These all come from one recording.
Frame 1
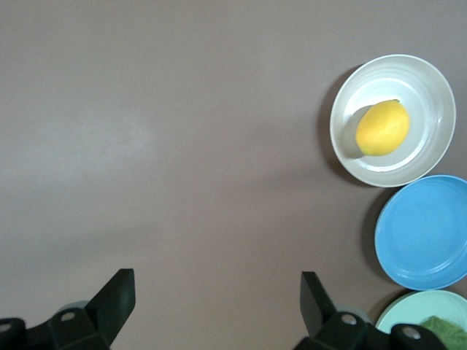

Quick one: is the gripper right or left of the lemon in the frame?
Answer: Left
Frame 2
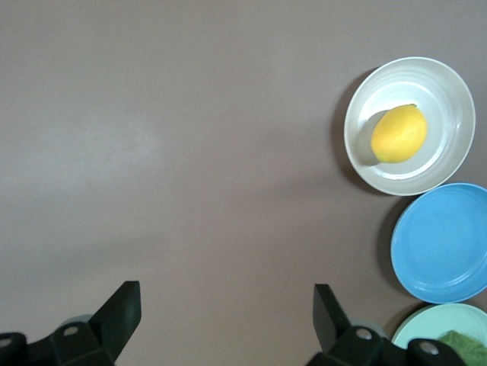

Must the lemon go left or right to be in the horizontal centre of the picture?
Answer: Left
